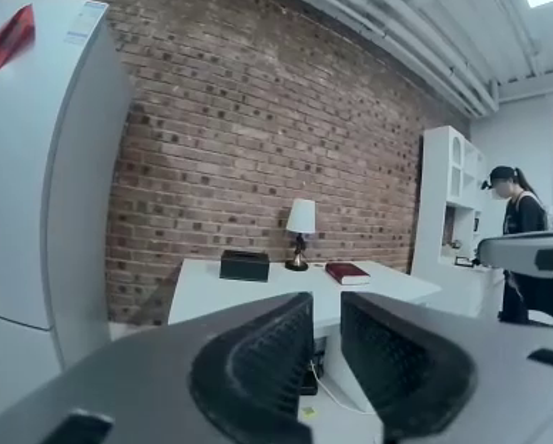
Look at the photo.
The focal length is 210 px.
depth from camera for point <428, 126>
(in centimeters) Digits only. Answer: 165.2
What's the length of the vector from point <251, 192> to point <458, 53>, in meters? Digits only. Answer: 2.620
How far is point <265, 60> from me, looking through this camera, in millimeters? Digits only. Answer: 1072
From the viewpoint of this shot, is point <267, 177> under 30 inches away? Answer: nope
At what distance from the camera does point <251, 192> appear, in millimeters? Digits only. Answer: 1173
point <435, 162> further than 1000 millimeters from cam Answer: yep
